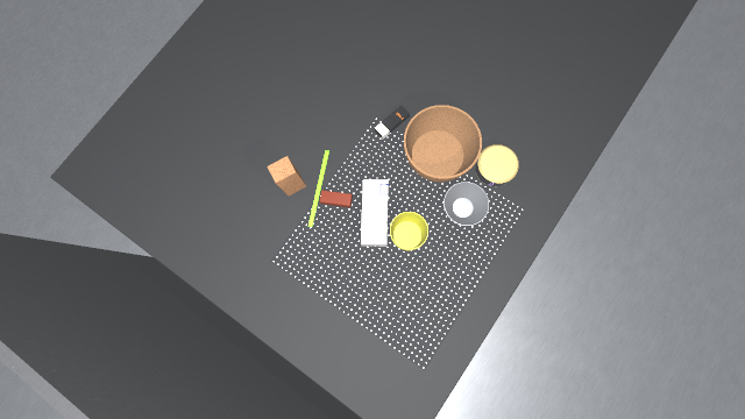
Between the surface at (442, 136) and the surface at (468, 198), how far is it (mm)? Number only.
150

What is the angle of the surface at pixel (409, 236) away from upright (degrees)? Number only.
90

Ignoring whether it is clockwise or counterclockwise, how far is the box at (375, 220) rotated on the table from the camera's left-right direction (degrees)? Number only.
88

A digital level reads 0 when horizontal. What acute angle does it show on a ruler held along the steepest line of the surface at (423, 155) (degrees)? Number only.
0

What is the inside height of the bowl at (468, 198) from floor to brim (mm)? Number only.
40

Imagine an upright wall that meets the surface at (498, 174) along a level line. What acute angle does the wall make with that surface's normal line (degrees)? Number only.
1

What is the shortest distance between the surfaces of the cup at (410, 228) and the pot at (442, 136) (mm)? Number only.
75

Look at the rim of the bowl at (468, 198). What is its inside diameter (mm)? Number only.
89

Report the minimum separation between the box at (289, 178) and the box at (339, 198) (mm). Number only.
39

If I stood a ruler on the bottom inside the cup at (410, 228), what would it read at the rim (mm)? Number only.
62

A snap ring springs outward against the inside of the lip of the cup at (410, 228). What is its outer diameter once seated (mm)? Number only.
73

